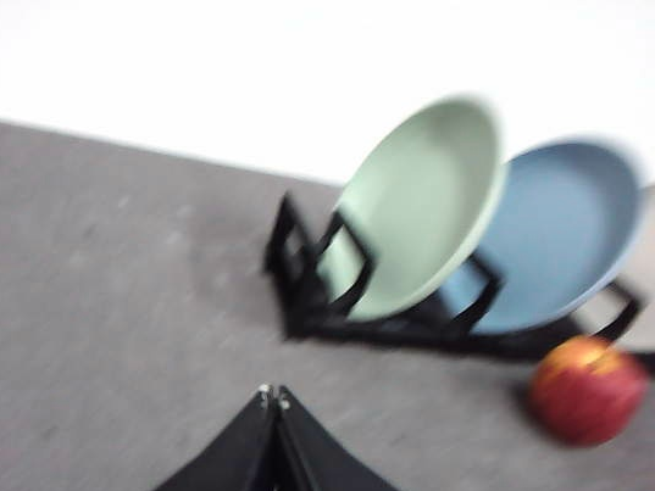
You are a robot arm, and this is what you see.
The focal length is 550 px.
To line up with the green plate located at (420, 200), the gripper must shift right.
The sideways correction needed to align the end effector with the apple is twenty-two centimetres right.
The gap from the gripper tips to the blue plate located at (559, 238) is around forty-four centimetres.
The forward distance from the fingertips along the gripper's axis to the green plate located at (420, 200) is thirty-eight centimetres.
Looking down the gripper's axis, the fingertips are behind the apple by twenty-three centimetres.
